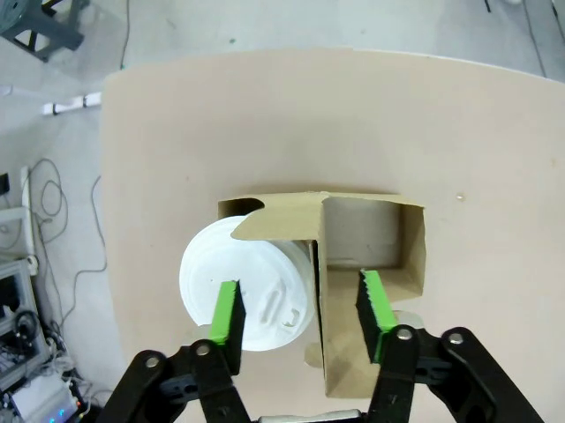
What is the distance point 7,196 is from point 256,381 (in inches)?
81.49

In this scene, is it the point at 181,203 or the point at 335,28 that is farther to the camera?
the point at 335,28

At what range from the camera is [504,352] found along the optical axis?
1.129ft

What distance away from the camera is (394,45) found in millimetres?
1082

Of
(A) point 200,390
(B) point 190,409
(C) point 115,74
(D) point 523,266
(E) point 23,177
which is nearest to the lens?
(A) point 200,390

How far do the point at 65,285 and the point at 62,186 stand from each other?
55.1 cm

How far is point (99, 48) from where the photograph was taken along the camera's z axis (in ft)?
4.23

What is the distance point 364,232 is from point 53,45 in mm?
1978

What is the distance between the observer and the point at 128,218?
0.39 m

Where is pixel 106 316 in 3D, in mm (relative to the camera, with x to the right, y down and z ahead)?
(-928, 532, 1455)

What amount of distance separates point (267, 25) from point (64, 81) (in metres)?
1.14

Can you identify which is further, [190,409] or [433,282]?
[190,409]

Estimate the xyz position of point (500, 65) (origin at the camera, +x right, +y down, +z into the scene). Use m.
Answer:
(0.918, -0.636, 1.018)

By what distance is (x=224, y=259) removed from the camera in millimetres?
186

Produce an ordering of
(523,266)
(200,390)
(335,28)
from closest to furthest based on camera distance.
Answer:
(200,390) → (523,266) → (335,28)

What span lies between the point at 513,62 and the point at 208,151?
137.9cm

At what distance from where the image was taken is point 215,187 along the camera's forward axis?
0.37 metres

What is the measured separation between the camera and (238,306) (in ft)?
0.44

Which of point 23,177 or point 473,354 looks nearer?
point 473,354

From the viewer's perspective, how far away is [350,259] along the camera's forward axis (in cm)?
35.8

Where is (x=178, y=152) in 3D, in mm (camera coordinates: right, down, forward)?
(-126, -77, 371)

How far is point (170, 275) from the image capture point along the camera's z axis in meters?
0.39

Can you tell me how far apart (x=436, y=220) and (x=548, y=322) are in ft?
0.85
